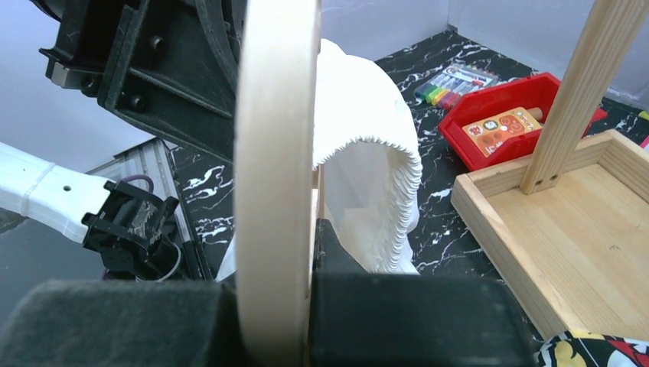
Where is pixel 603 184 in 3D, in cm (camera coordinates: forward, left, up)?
(44.7, -37.9, 0.3)

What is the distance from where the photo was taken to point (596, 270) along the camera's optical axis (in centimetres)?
37.6

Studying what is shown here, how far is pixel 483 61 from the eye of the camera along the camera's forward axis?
0.69m

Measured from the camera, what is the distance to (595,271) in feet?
1.23

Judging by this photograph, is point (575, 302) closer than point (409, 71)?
Yes

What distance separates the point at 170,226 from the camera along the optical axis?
1.698ft

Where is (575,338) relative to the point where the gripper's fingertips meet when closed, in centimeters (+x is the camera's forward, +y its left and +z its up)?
(14.6, -23.3, -11.9)

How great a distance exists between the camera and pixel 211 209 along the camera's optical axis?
53.7 centimetres

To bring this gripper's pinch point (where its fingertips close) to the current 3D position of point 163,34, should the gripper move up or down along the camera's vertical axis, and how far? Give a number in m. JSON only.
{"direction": "up", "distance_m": 0.087}

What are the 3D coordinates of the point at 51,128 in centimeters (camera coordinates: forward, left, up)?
(58.1, 48.4, 10.4)

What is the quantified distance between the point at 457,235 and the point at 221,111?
374 mm

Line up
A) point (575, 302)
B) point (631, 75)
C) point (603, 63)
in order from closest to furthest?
1. point (603, 63)
2. point (575, 302)
3. point (631, 75)

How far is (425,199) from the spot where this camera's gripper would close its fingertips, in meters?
0.37

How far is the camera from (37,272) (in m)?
0.51

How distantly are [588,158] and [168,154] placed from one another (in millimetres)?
706

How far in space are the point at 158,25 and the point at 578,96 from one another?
1.270 feet

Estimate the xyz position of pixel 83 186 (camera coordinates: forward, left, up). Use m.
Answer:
(0.360, 0.265, 0.001)

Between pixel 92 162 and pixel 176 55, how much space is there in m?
0.64

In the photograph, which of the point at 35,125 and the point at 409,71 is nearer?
the point at 35,125

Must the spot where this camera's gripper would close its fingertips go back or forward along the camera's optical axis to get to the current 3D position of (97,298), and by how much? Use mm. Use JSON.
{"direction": "back", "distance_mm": 117}

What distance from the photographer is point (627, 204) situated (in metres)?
0.42

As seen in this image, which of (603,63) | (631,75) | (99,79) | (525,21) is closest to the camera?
(99,79)

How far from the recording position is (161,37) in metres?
0.15

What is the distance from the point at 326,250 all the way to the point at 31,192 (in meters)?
0.37

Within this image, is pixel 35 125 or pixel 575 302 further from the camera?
pixel 35 125

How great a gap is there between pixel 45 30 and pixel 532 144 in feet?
2.36

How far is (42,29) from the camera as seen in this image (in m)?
0.49
